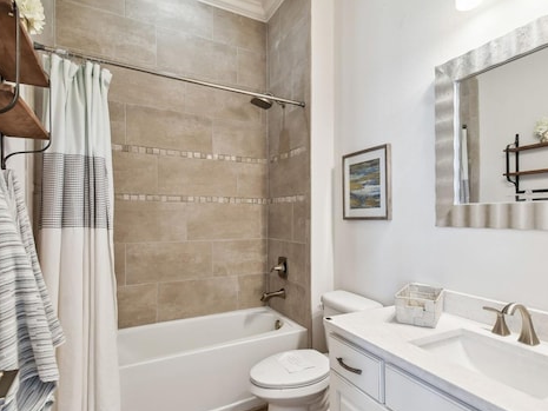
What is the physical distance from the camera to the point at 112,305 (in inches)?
70.9

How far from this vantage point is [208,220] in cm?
259

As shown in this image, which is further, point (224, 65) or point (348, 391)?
point (224, 65)

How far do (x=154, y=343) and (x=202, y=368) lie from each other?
61cm

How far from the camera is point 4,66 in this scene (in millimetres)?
1187

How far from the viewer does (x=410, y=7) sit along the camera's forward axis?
1.57m

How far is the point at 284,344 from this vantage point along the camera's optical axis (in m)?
2.13

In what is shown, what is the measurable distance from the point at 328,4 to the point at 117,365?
8.50 feet

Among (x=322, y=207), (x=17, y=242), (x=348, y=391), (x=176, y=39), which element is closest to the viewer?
(x=17, y=242)

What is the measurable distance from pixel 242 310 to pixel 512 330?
2.00 meters

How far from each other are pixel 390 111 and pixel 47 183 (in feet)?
5.98

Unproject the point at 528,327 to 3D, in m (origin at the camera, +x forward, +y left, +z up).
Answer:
(0.96, -0.84, -0.40)

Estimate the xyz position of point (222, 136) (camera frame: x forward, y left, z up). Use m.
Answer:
(2.65, 0.40, 0.56)

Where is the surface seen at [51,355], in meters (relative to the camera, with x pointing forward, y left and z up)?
(1.04, 0.67, -0.45)

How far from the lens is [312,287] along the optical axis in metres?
2.12

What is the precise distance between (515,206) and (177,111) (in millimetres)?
2276

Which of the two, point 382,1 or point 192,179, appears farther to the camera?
point 192,179

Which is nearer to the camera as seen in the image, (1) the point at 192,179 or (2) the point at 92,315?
(2) the point at 92,315

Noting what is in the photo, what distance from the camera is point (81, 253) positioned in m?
1.76

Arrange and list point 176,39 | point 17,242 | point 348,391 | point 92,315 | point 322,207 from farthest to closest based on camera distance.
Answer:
point 176,39, point 322,207, point 92,315, point 348,391, point 17,242

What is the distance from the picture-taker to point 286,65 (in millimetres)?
2519

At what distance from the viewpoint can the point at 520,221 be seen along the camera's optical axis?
106cm

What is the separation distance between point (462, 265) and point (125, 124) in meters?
2.31
